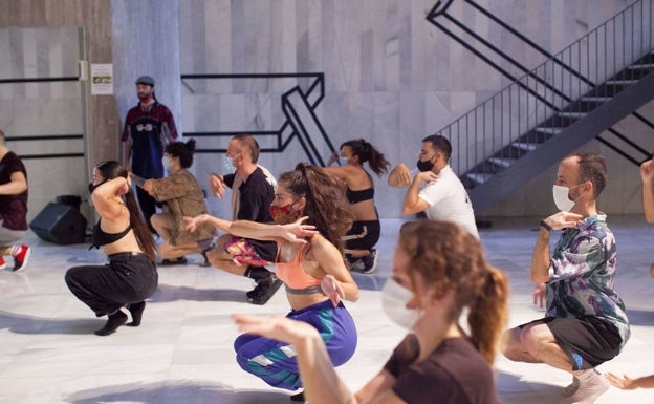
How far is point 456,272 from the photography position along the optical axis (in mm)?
2393

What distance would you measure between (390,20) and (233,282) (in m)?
4.86

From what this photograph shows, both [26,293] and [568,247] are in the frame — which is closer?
[568,247]

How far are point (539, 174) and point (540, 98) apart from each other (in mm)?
911

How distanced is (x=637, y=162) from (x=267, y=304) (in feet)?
21.4

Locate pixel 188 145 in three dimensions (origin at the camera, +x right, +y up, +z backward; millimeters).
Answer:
(-1165, 475, -8430)

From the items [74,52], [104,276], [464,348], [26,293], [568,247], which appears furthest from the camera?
[74,52]

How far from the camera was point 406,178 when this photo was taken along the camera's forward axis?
699 cm

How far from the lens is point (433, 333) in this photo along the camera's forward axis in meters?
2.48

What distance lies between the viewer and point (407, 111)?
39.0ft

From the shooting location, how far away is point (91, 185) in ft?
21.3

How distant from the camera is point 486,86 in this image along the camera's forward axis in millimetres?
11898

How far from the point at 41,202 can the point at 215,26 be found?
112 inches

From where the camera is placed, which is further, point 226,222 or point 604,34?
point 604,34

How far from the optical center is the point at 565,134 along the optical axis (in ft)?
35.2

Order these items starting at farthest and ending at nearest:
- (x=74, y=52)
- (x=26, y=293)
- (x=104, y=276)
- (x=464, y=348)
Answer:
(x=74, y=52), (x=26, y=293), (x=104, y=276), (x=464, y=348)

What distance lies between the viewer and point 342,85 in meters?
11.8

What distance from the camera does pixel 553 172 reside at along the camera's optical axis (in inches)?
476

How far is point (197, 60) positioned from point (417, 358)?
957 cm

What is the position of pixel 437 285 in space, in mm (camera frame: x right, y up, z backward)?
(263, -199, -2387)

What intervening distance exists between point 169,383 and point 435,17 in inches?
297

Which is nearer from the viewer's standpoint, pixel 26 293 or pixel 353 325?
pixel 353 325

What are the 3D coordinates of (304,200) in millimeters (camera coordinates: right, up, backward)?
(-102, 5, -4535)
